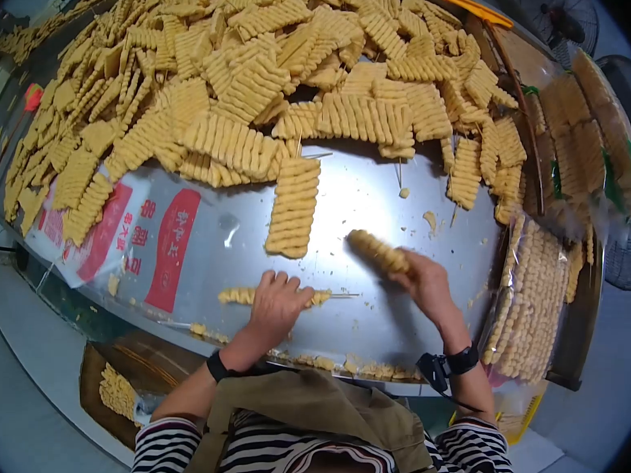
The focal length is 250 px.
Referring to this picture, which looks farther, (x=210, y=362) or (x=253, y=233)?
(x=253, y=233)

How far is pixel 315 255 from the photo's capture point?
17.48 inches

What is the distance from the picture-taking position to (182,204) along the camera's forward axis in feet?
1.455

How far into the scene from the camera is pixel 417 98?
16.72 inches

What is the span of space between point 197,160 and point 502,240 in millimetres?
670

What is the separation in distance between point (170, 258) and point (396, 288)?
44.4cm

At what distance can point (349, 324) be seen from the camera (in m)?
0.433

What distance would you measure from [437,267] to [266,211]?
30.4 centimetres

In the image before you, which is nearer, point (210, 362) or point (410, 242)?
point (210, 362)

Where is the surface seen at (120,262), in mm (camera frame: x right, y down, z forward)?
(-426, 57, 420)

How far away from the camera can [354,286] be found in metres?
0.443

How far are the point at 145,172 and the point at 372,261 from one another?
1.688 feet

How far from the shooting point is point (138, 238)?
0.434 m

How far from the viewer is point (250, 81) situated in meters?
0.347

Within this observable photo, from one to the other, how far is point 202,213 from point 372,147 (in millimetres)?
362

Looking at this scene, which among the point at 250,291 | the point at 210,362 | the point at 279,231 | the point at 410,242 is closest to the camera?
the point at 210,362

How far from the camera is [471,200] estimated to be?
458mm

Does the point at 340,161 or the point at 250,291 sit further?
the point at 340,161

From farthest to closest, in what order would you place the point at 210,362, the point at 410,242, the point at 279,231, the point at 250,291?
1. the point at 410,242
2. the point at 279,231
3. the point at 250,291
4. the point at 210,362

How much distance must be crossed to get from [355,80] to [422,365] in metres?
0.540

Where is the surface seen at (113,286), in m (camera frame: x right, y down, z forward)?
(-0.439, 0.110, 0.403)

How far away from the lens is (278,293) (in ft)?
1.094

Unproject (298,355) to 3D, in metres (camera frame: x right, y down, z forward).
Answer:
(-0.029, 0.216, 0.416)
